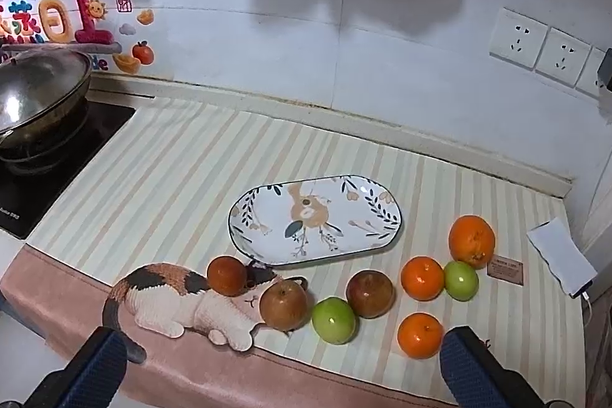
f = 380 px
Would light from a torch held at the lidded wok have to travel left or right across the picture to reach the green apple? Right.
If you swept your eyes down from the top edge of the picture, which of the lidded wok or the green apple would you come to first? The lidded wok.
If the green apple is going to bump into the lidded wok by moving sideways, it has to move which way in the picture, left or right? Left.
